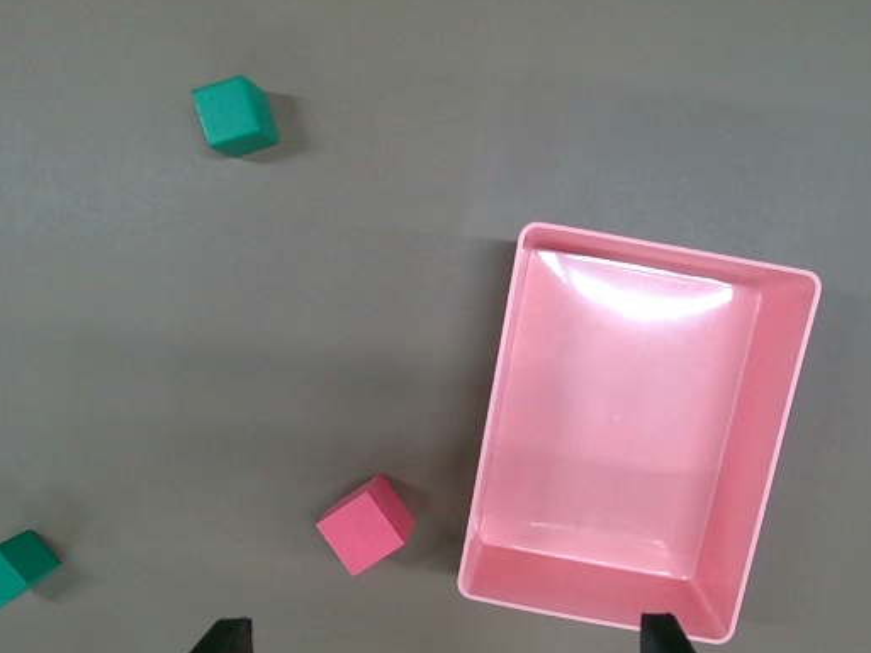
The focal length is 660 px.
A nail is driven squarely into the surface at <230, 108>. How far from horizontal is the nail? Roughly 89°
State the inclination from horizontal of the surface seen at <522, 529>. Roughly 0°
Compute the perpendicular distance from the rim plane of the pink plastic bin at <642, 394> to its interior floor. Roughly 0.094 m
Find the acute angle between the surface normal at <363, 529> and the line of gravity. Roughly 1°
